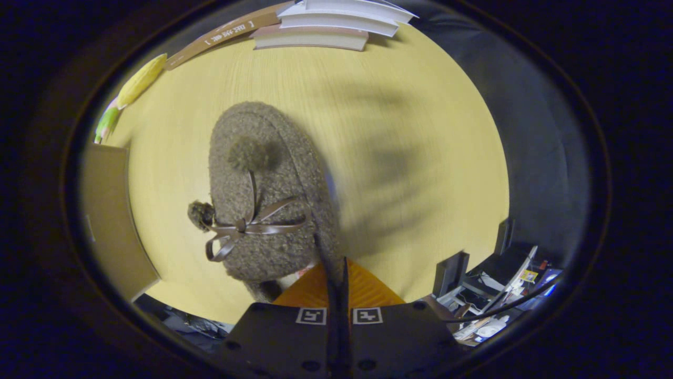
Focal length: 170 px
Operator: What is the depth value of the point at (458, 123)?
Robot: 0.189m.
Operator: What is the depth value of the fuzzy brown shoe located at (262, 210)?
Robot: 0.087m.
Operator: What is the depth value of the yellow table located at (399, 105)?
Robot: 0.173m.
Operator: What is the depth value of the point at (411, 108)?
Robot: 0.175m.
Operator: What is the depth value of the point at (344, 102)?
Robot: 0.162m.
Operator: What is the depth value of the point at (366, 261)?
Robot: 0.176m.
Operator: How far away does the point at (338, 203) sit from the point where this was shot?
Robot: 0.168m.
